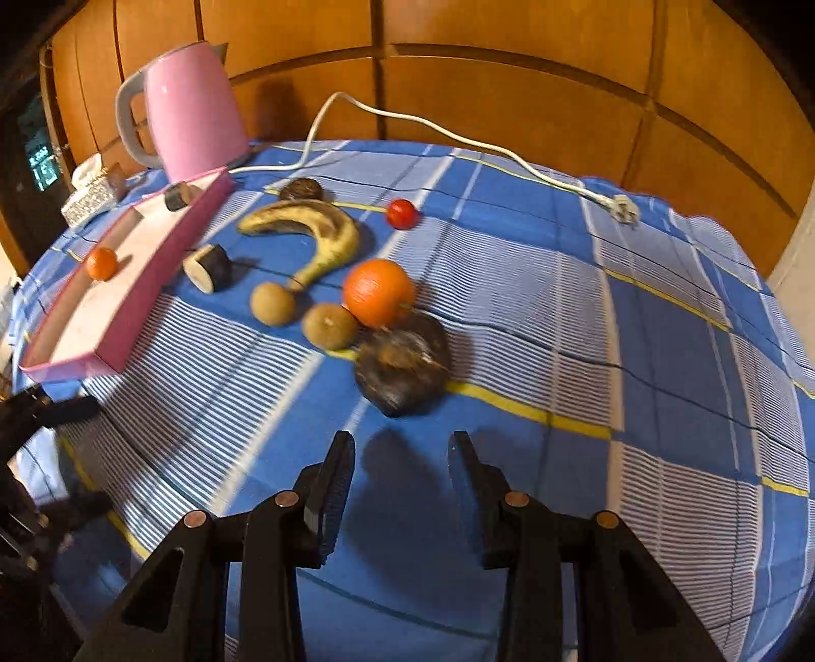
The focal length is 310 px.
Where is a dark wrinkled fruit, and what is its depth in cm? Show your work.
Pixel: (403, 364)
Edges: (360, 391), (447, 343)
Size in pixels = √((447 - 360)² + (391 - 343)²) = 99 px
Real size ≈ 4.5 cm
Depth = focal length · real size / size in pixels = 310 · 4.5 / 99 = 14.1 cm
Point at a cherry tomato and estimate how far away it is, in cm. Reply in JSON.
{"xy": [403, 217], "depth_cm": 23.3}
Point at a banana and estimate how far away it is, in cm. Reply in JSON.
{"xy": [335, 233], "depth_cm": 20.8}
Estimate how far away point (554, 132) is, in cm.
31.4
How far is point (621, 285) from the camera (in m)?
0.206
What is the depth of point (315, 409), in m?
0.149
